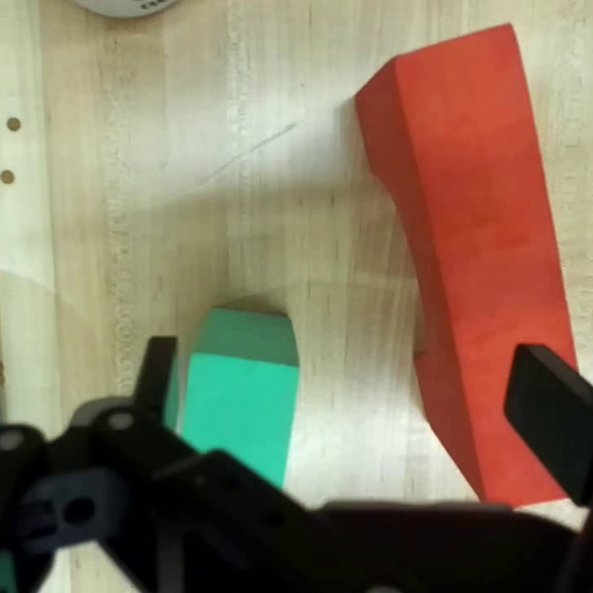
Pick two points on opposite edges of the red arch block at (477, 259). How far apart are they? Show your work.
True size ≈ 14.8 cm
Edge pixels: (430, 46), (531, 502)
Size in pixels = sqrt((531 - 430)^2 + (502 - 46)^2) = 467 px
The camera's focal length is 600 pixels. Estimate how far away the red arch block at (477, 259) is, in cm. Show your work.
Distance = focal length * true size / size in pixels = 600 * 14.8 / 467 = 19.0 cm
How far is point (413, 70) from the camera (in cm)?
17.6
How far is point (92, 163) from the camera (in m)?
0.262
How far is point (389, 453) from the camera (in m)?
0.280
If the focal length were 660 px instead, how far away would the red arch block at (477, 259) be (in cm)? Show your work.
Distance = focal length * true size / size in pixels = 660 * 14.8 / 467 = 20.9 cm
